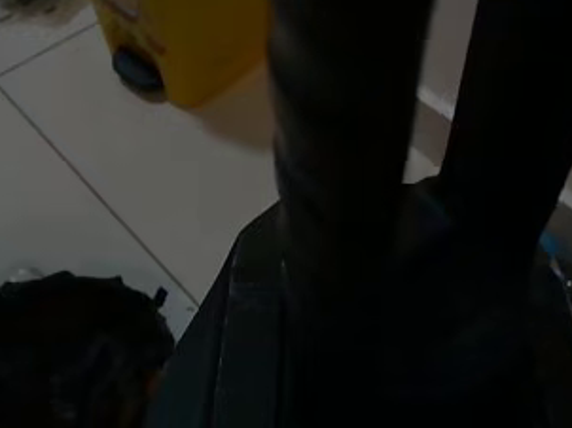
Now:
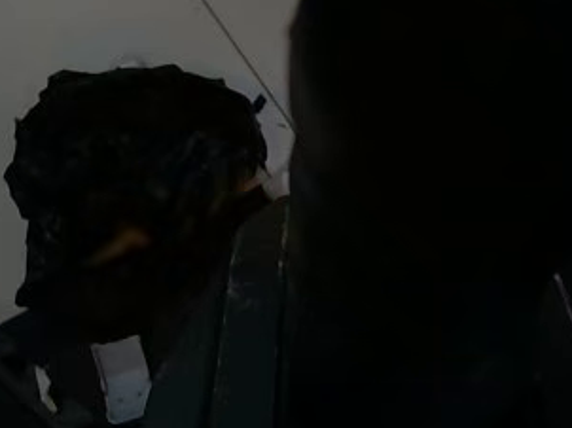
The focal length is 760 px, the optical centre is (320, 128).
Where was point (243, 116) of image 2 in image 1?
[145, 314]
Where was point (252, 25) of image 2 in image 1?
[146, 208]
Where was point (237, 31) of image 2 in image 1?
[131, 217]
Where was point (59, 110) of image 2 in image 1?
out of view
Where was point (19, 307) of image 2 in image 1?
out of view
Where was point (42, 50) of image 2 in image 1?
out of view
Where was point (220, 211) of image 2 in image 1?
[134, 422]
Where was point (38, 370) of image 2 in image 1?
out of view
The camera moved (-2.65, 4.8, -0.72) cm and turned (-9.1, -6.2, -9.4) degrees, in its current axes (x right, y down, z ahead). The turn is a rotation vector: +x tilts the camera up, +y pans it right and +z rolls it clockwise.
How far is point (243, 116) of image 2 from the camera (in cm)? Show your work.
In image 1: (145, 314)
Lens distortion: small
Without the rotation = (145, 314) rotated by (9.1, 6.2, 9.4) degrees = (216, 165)
Disparity in y = 165 - 116 = 49 px
Pixels from centre = 165 - 128 = 37 px
Depth = (focal length * move down - pixels from centre * move ahead) / disparity = (760 * 4.8 - 37 * (-0.72)) / 49 = (3648 - (-26.64)) / 49 = 3674.64 / 49 = 75.0 cm
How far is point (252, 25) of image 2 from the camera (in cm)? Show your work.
In image 1: (146, 208)
Lens distortion: small
Without the rotation = (146, 208) rotated by (9.1, 6.2, 9.4) degrees = (230, 65)
Disparity in y = 65 - 25 = 40 px
Pixels from centre = 65 - 128 = -63 px
Depth = (focal length * move down - pixels from centre * move ahead) / disparity = (760 * 4.8 - (-63) * (-0.72)) / 40 = (3648 - 45.36) / 40 = 3602.64 / 40 = 90.1 cm
